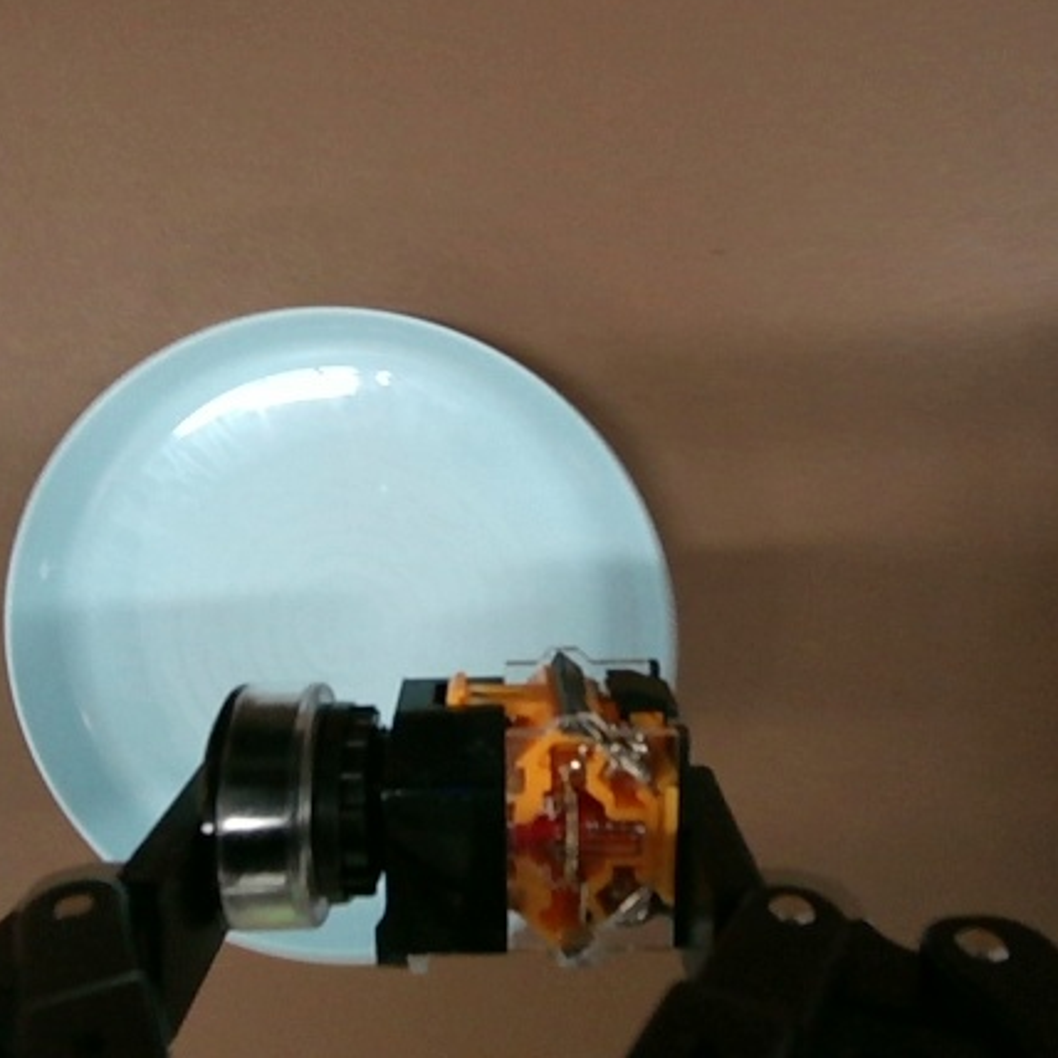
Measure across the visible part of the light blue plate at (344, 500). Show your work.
True size ≈ 17.4 cm
Edges: (9, 645), (607, 448)
Size in pixels = √((607 - 9)² + (645 - 448)²) = 630 px
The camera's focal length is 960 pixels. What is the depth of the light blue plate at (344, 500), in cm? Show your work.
Depth = focal length × true size / size in pixels = 960 × 17.4 / 630 = 26.5 cm
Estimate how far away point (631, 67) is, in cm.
26.4
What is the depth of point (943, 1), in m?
0.261
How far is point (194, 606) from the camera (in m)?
0.276
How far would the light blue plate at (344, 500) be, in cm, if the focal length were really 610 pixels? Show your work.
Depth = focal length × true size / size in pixels = 610 × 17.4 / 630 = 16.8 cm
